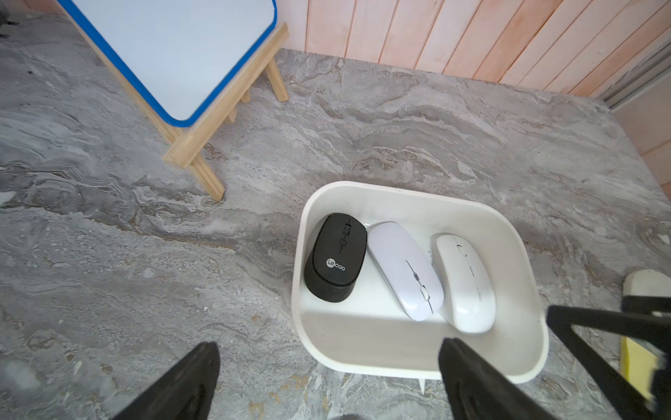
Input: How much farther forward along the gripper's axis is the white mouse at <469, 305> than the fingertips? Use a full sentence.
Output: Depth-wise, along the approach, the white mouse at <469, 305> lies in front of the fingers by 12.1 centimeters.
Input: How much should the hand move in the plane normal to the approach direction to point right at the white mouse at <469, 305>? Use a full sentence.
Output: The in-plane displacement from the gripper axis to the white mouse at <469, 305> amounts to 15.0 centimeters right and 10.7 centimeters down.
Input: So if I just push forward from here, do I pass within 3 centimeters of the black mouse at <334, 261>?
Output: no
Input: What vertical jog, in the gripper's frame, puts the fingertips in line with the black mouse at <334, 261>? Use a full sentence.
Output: The gripper's vertical error to the black mouse at <334, 261>, expressed in its own frame, is 6.3 centimeters down.
